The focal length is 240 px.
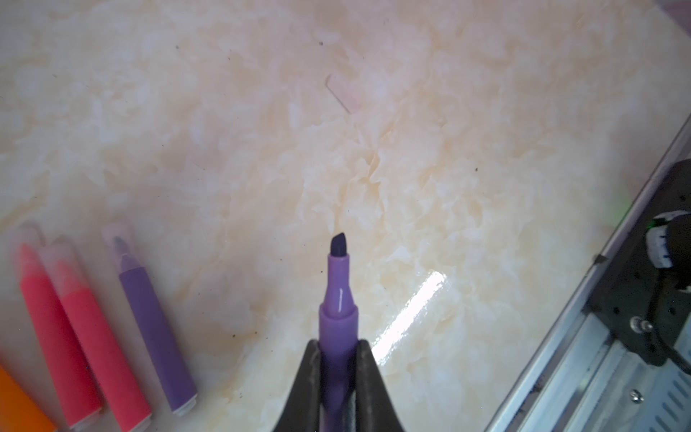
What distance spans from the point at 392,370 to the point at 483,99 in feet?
0.831

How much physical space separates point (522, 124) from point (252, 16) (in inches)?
11.27

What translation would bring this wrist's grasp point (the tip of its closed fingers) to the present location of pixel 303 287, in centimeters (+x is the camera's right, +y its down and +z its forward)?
(-2.5, 0.3, 9.9)

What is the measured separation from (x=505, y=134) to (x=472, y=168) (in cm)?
5.4

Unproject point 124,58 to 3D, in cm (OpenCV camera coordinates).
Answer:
(-18.5, -12.8, 21.1)

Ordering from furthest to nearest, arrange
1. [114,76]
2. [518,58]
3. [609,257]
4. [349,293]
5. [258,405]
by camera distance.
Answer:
[518,58]
[609,257]
[114,76]
[258,405]
[349,293]

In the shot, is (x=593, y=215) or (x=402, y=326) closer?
(x=402, y=326)

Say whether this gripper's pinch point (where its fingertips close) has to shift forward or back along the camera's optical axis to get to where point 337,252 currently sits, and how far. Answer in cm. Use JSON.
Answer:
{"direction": "back", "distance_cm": 1.8}

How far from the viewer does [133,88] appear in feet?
0.680

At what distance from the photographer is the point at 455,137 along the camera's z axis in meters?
0.234

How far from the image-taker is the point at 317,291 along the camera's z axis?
7.61 inches

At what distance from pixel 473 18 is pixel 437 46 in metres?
0.059

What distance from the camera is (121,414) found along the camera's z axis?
155 mm

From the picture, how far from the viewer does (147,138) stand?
201 mm

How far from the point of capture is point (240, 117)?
21.3 centimetres

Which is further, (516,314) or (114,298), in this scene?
(516,314)

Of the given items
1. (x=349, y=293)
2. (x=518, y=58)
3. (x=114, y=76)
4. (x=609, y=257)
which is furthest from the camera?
(x=518, y=58)

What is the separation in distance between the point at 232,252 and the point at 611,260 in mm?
342

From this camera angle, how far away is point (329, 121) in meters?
0.222

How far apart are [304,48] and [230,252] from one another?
19.0 cm

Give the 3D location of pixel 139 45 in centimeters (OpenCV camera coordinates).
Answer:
(-17.5, -14.2, 21.5)

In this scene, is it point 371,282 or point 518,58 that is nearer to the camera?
point 371,282

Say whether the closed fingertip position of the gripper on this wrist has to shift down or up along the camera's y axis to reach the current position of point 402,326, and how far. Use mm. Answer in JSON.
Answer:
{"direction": "down", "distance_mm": 33}

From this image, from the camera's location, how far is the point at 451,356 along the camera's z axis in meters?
0.196

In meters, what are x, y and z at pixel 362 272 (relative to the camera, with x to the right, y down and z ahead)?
(0.022, 0.044, 0.200)

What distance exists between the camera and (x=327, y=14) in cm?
24.4

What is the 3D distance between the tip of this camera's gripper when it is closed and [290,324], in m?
0.103
